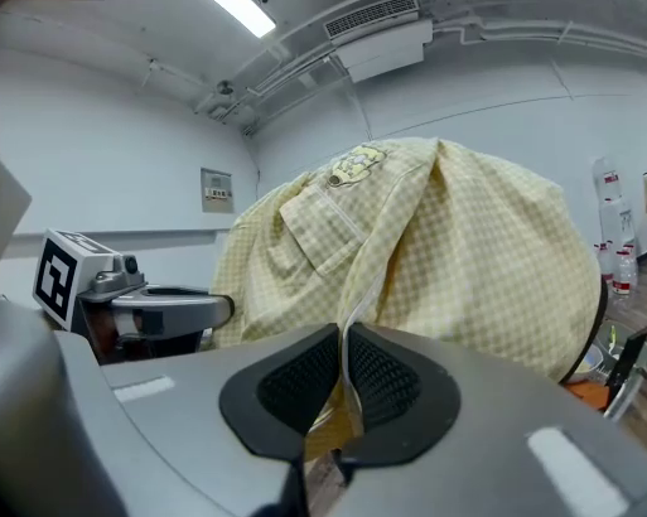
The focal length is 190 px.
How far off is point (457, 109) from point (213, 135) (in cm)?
306.8

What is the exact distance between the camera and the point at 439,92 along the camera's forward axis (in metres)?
1.41

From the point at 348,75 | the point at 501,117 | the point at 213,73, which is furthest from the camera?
the point at 348,75

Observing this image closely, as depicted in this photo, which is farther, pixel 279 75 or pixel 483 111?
pixel 279 75

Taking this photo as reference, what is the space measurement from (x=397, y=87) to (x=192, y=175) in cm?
266.7

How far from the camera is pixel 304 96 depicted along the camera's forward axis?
2.04m

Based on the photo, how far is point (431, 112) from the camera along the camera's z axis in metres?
1.51

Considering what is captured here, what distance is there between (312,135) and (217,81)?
1.37 metres

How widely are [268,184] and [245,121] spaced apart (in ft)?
3.47

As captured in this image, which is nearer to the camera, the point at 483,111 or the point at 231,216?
the point at 483,111

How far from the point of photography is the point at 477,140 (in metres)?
1.36

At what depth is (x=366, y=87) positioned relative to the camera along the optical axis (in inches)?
69.21

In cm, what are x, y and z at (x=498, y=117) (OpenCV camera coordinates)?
(184.4, -144.1, 117.5)

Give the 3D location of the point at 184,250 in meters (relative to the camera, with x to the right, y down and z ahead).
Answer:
(-1.541, -0.052, 1.901)

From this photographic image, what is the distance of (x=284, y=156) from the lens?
2.47 m

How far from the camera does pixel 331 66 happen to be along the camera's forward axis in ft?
5.59

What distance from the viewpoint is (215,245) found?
2235mm
